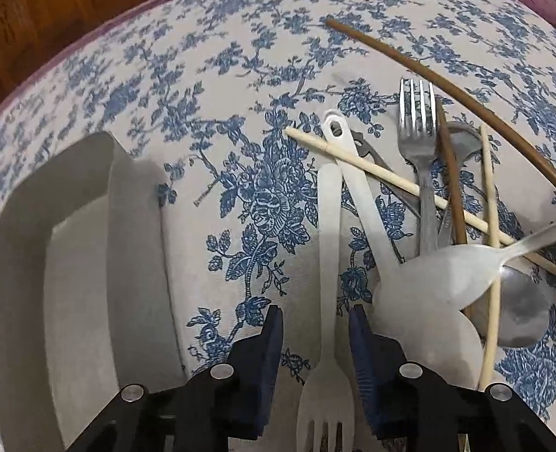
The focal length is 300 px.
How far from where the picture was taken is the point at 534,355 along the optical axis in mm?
101

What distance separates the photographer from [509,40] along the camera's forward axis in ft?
0.70

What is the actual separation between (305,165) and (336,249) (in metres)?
0.06

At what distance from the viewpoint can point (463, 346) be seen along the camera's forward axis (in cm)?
9.9

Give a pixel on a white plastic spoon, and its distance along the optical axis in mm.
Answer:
(396, 278), 126 mm

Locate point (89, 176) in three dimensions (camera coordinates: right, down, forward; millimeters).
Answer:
(-130, -34, 175)

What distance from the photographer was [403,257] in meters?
0.14

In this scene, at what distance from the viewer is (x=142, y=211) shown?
0.15 meters

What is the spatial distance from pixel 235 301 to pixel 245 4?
35.7 centimetres

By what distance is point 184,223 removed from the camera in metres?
0.17

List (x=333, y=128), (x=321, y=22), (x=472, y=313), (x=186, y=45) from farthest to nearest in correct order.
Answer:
1. (x=186, y=45)
2. (x=321, y=22)
3. (x=333, y=128)
4. (x=472, y=313)

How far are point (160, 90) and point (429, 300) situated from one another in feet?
0.88

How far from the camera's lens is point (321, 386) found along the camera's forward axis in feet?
0.40

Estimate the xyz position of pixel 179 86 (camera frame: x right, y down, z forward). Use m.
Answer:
(-0.091, -0.124, 0.240)

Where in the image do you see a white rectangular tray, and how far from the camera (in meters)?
(73, 259), 0.178 meters

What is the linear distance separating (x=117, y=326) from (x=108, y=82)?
311 mm

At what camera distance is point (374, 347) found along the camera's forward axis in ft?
0.29

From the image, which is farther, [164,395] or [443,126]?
[443,126]

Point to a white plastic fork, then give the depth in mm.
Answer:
[328, 298], 139 mm

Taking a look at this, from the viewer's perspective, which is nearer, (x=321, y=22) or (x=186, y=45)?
(x=321, y=22)

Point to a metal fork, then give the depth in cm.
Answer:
[419, 127], 16.9 cm
